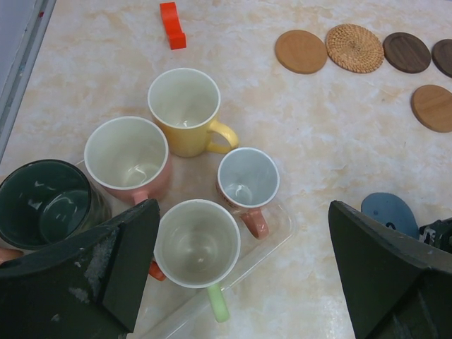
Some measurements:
<question>Approaching the dark cup at pixel (44, 201) to sweep it apart from the green handle at pixel (218, 304): come at it from the left or right, in camera terms? Answer in JSON.</question>
<answer>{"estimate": "right"}</answer>
<question>Which way should the wrist shift in the image, left or right, to go from hovering above the dark cup at pixel (44, 201) to hovering above the green handle at pixel (218, 304)? Answer in JSON.</question>
<answer>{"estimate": "right"}</answer>
